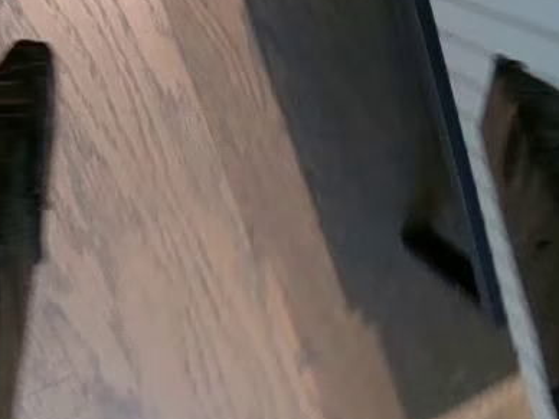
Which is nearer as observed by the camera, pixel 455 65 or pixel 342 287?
pixel 455 65

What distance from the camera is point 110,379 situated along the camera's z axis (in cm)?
56.6

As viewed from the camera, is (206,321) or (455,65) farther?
(206,321)

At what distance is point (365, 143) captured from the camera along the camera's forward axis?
564 mm

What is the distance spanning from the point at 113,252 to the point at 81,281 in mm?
25

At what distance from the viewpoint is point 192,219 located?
54.2 cm

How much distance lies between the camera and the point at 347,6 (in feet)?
1.702

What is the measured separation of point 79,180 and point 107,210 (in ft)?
0.083

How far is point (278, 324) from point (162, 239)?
0.346ft

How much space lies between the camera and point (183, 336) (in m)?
0.575

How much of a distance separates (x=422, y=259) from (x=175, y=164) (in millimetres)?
174

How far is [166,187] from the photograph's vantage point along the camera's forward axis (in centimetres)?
52.7

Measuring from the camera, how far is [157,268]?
1.799 feet

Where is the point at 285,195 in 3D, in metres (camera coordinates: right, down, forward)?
(0.002, -0.009, 0.559)

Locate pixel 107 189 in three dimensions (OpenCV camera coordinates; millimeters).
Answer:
(-97, -11, 514)

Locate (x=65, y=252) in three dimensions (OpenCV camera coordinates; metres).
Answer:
(-0.122, 0.024, 0.519)

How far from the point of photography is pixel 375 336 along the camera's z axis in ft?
2.087

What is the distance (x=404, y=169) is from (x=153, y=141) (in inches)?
6.41

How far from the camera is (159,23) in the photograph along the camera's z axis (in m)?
0.484

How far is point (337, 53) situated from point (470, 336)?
244 mm
